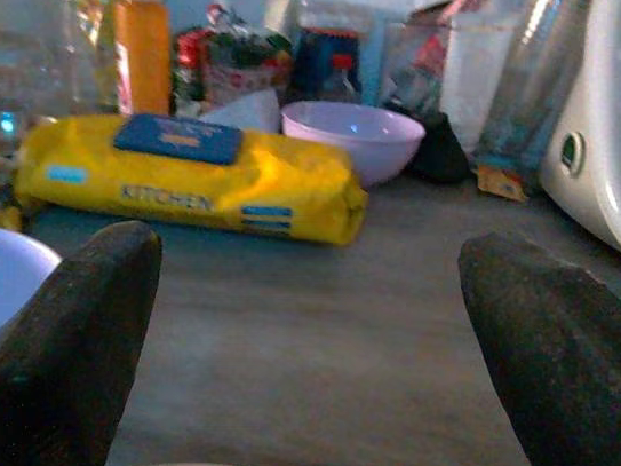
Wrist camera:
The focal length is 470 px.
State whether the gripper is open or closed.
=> The gripper is open.
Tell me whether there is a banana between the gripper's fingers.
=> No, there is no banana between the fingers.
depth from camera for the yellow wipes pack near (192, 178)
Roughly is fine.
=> That's 32 centimeters.
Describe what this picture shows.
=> A cluttered countertop with a yellow packet labeled "KITCHEN", a pale purple bowl, bottles and other items at the back, seen between two dark gripper fingers.
